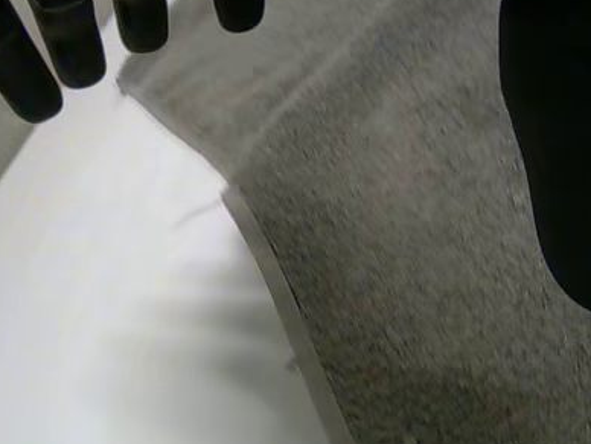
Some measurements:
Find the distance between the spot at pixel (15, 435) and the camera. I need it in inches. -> Looks like 12 in.
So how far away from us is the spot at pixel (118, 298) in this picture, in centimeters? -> Its depth is about 32 cm.
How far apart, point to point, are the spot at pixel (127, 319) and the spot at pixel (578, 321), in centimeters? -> About 21 cm, straight-line.
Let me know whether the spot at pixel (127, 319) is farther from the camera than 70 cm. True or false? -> false
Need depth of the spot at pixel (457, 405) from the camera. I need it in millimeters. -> About 176 mm from the camera.
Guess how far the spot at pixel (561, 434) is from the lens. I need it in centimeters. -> Looks like 16 cm.
